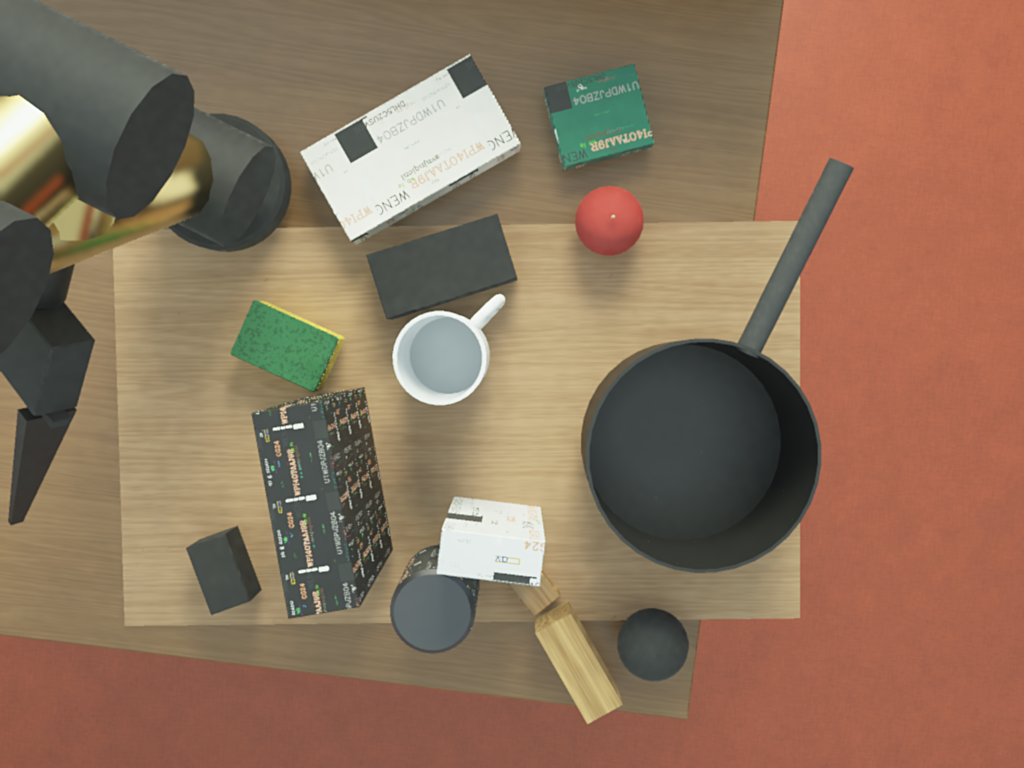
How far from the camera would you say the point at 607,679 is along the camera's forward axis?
3.079 feet

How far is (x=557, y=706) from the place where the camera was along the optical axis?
1608 mm

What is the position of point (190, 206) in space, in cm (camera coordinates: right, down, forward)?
(-25.1, -13.9, 79.4)

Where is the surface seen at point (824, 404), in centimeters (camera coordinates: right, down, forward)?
(48.7, 3.2, 158.4)

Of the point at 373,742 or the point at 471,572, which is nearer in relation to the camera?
the point at 471,572

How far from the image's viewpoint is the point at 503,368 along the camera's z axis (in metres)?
0.973

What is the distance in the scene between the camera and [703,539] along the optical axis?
3.175ft

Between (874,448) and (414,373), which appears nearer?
(414,373)

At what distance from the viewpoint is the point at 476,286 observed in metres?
0.924

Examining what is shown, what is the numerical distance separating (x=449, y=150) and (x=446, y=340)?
0.176 m

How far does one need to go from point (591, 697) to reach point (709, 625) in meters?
0.709

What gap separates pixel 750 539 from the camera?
2.989 feet

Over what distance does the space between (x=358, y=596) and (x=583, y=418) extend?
301 mm

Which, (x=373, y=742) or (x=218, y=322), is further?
(x=373, y=742)

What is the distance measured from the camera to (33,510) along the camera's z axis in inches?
38.72

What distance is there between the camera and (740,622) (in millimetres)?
1600

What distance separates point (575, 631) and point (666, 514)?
0.142m
